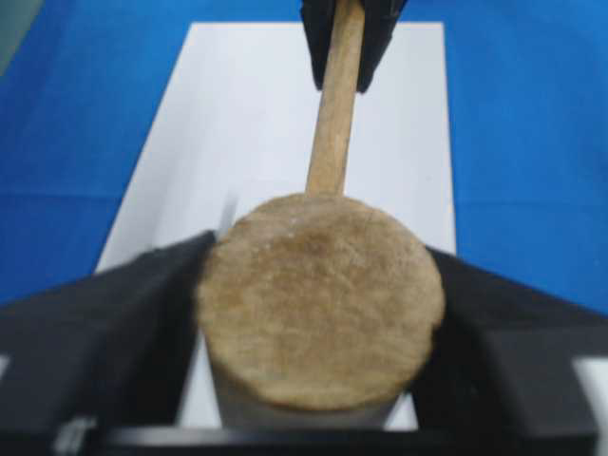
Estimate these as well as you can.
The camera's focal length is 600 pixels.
> What's the distance from my viewpoint to the surface at column 483, row 359? (in meters) Return JSON.
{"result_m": 0.093}
> How far does the camera sit from the surface at column 203, row 45? (in meters) Return JSON.
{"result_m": 0.527}
> Find the difference in distance from the camera, the surface at column 578, row 139 versus the surface at column 48, row 405. (in meters) Return JSON.
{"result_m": 0.339}
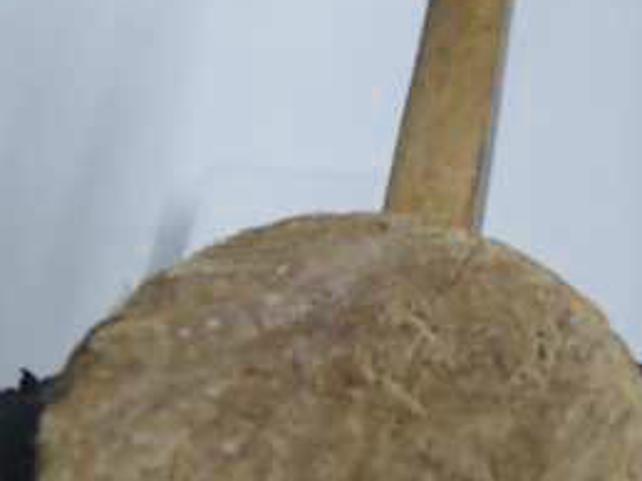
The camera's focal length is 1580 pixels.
> What's the distance from my viewpoint to the surface at column 90, row 142? (in meters) Return JSON.
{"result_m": 0.433}
> How far does the camera sit from the surface at column 308, row 189? (in meters) Return JSON.
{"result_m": 0.390}
> Find the difference in distance from the camera, the surface at column 206, row 204 versus the surface at column 60, row 477. (in meters) Return JSON.
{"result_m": 0.287}
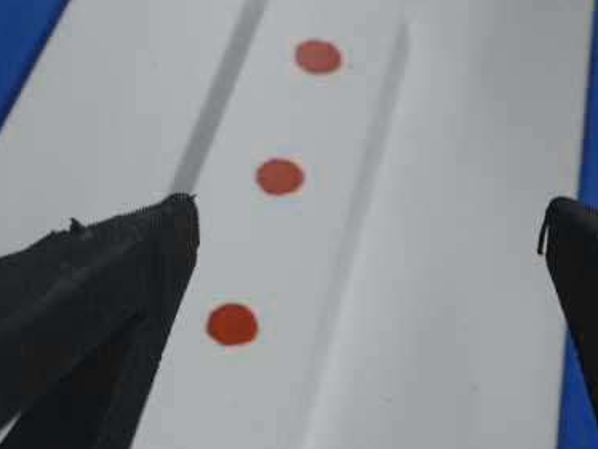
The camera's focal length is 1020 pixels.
> What's the distance from my viewpoint to the surface at column 299, row 79? (in meters) Return JSON.
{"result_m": 0.395}
> How far does the camera sit from the surface at column 474, row 226? (in meters) Return JSON.
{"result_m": 0.381}
> Find the difference in distance from the camera, the surface at column 374, row 210 versus the surface at column 96, row 296. (in meters) Return JSON.
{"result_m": 0.259}
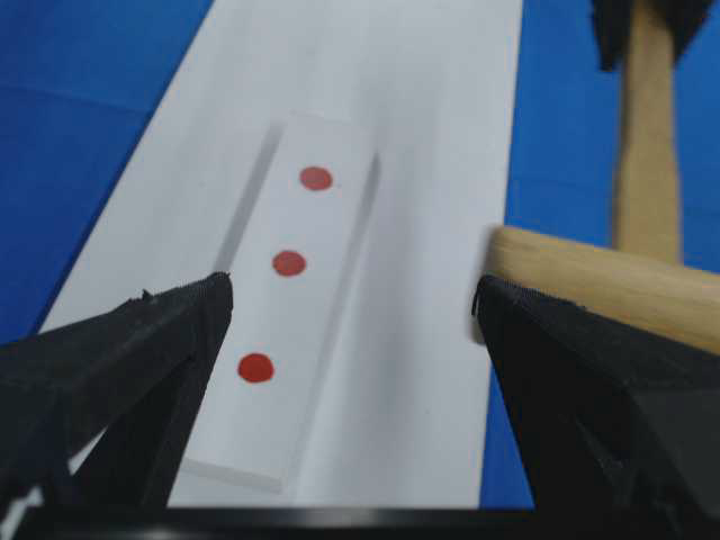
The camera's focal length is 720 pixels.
> What's the distance from my viewpoint to the surface at column 42, row 403? (in meters) Return JSON.
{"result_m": 0.091}
> How far does the camera sit from the surface at column 460, row 217? (in meters) Return JSON.
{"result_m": 0.419}
